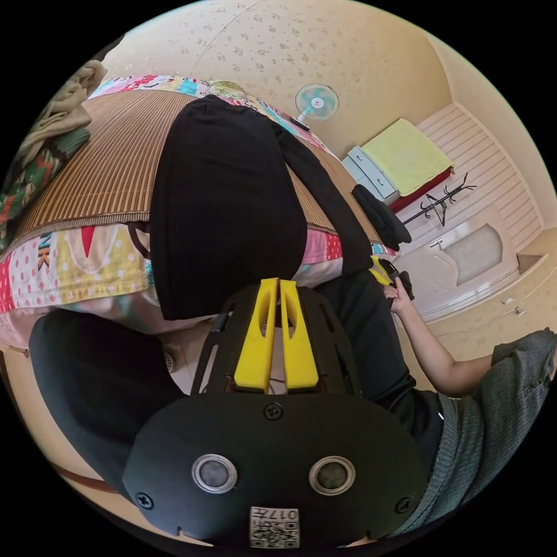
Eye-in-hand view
**Question:** What's the camera's distance to the point at <337, 194>, in centimetres? Number only.
**Answer:** 55.2

**Question:** How far is the point at <154, 167> to the point at <379, 151>, in centimetres? Number only.
**Answer:** 260.8

**Question:** Find the depth of the point at <144, 198>. (in centimetres) Number only.
**Answer:** 15.0

**Question:** distance from camera to the point at <154, 167>, in centimetres? Number only.
**Answer:** 17.0

**Question:** 40 cm: is the point at <266, 192> farther than that from the camera? True or false?
**Answer:** False.

**Question:** Distance from camera: which is greater, the point at <317, 281> or the point at <379, 151>?
**Answer:** point at <379, 151>

**Question:** Length of the straight line joining the point at <349, 308> and the point at <144, 198>, in centimetres? Number only.
**Answer:** 51.8

